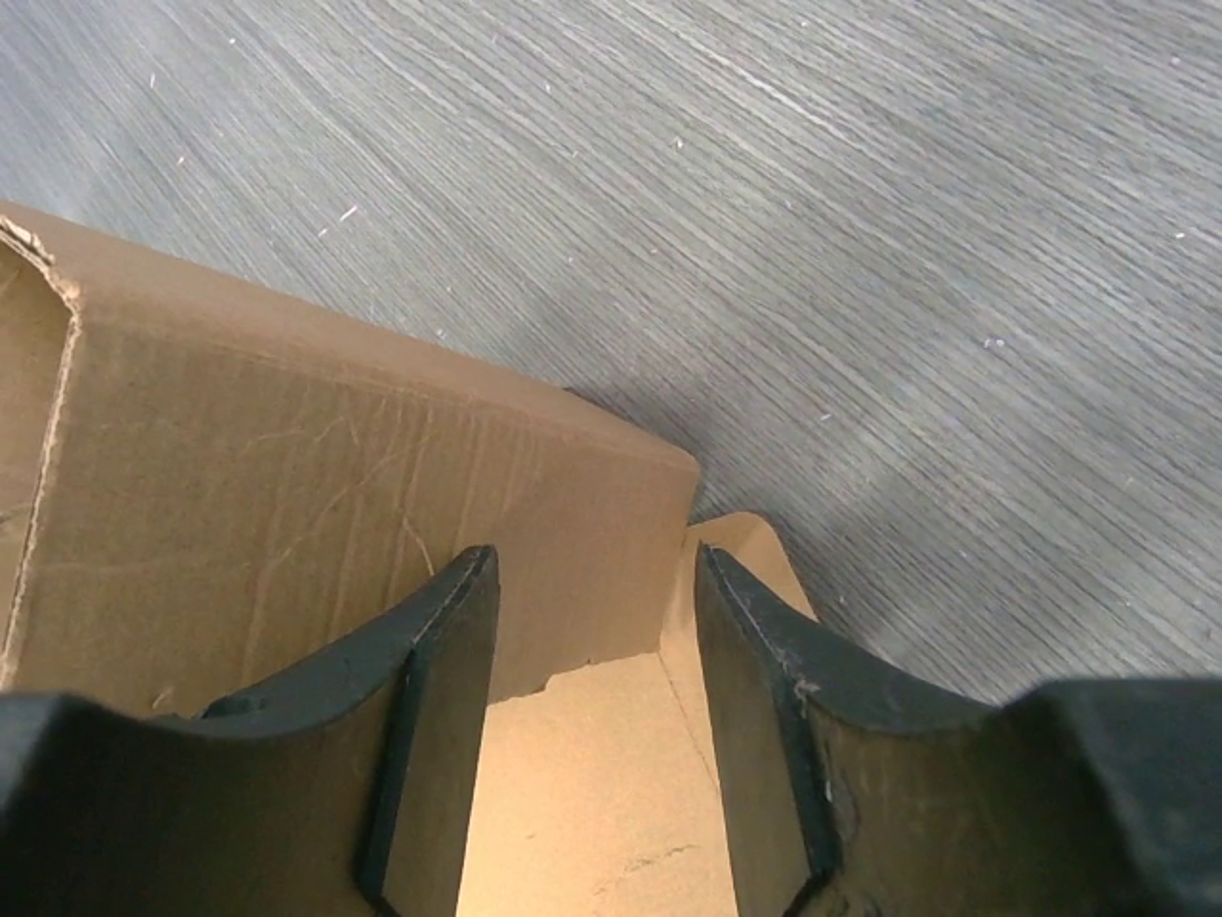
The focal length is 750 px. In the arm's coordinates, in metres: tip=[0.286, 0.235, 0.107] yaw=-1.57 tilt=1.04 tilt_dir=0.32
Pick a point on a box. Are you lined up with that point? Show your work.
Box: pixel (239, 467)
Spot straight below the gripper: (736, 548)
Error right in the image: about -0.017 m
Error up in the image: about 0.014 m
Image right, in the arm's axes = (cos(yaw), sin(yaw)) = (cos(-1.57), sin(-1.57)) = (0.001, -1.000)
Image up, in the arm's axes = (-sin(yaw), cos(yaw)) = (1.000, 0.001)
Move = error right * image right + error up * image up = -0.017 * (0.001, -1.000) + 0.014 * (1.000, 0.001) = (0.014, 0.017) m
Goal = tip + move = (0.286, 0.235) + (0.014, 0.017) = (0.300, 0.252) m
Length of the move = sqrt(0.014^2 + 0.017^2) = 0.022 m
Lined up (within 0.02 m)? 0.022 >= 0.02, so no
